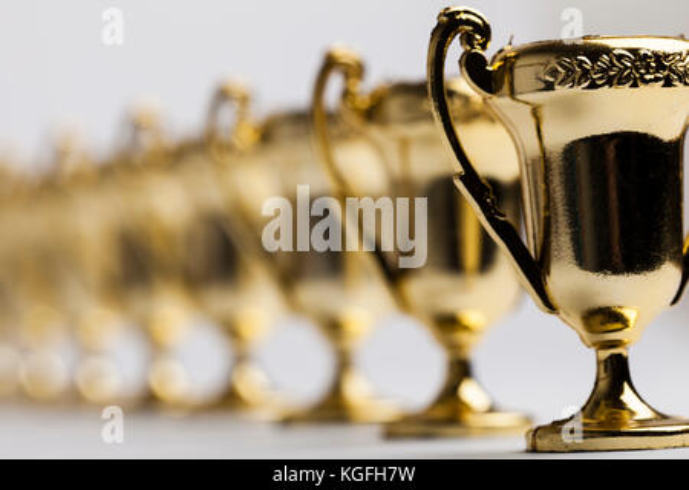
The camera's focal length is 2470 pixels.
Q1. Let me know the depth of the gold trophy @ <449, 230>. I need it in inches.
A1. Close to 25.2 in.

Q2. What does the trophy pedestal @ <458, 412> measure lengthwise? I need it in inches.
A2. Estimated 1.5 in.

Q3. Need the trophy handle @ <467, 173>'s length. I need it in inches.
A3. I'd guess 2.8 in.

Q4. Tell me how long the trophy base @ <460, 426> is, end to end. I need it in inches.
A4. It's about 1.5 in long.

